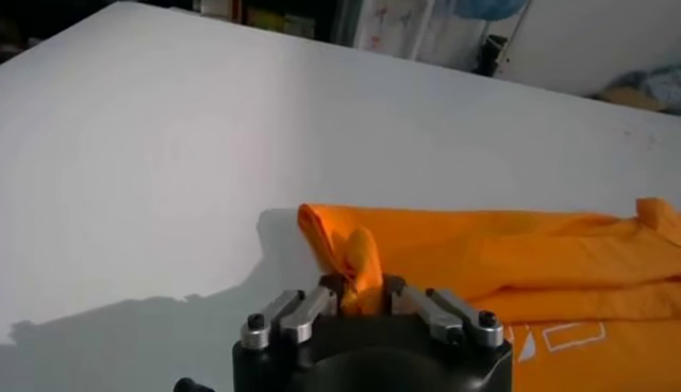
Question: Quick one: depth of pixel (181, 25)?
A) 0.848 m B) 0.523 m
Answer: B

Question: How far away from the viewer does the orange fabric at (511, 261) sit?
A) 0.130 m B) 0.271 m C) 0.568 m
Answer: B

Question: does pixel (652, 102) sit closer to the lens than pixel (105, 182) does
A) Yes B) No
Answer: B

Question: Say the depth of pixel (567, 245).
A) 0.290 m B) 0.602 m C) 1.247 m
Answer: A

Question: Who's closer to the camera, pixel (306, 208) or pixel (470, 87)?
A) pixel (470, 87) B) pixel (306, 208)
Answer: B

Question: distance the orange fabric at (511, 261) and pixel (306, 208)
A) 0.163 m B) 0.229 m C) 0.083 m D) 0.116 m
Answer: A

